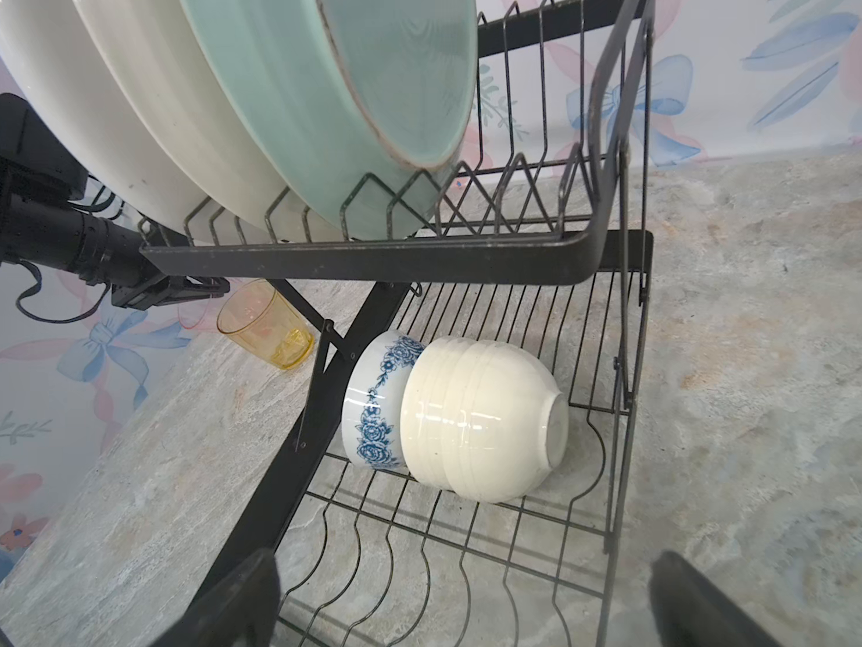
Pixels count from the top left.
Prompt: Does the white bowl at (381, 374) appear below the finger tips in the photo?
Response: No.

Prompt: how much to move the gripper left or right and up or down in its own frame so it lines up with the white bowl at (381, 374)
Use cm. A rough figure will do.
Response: Move 6 cm left and 6 cm down.

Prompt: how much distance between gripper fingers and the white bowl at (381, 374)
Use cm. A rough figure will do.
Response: Something like 22 cm.

